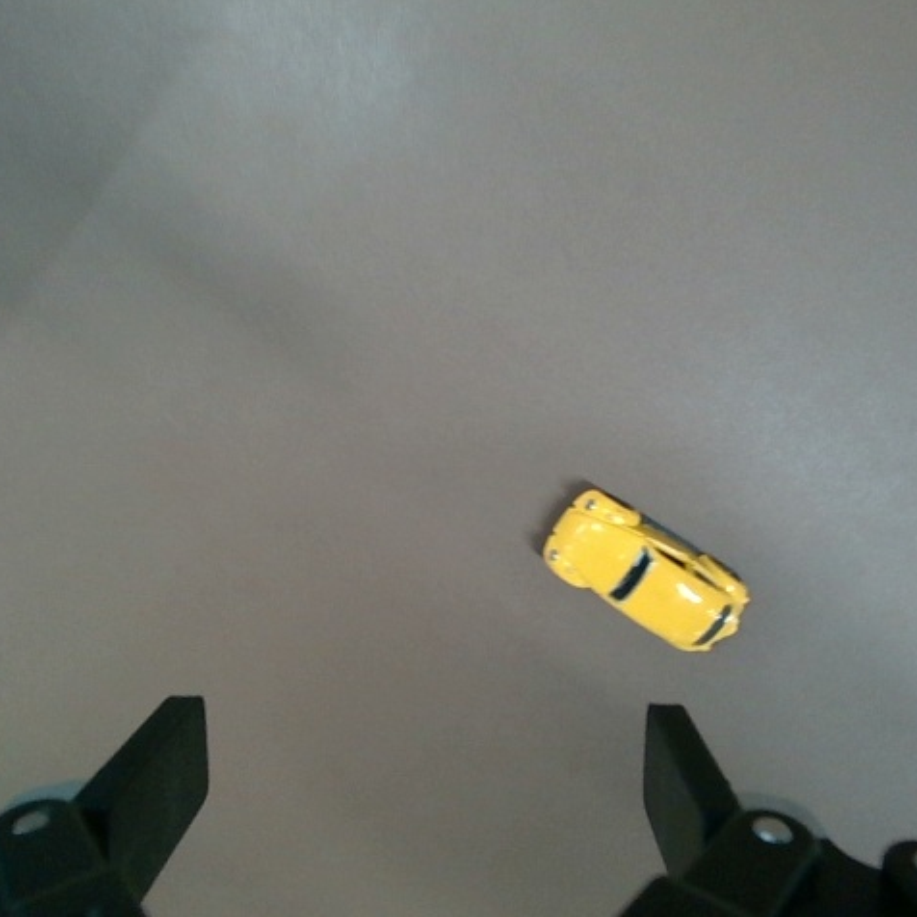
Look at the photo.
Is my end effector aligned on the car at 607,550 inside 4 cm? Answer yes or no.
No
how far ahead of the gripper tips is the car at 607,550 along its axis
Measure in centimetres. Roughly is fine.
Roughly 20 cm ahead of the tips.
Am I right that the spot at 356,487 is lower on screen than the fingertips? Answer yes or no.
No.
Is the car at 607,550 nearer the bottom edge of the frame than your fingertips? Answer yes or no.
No.
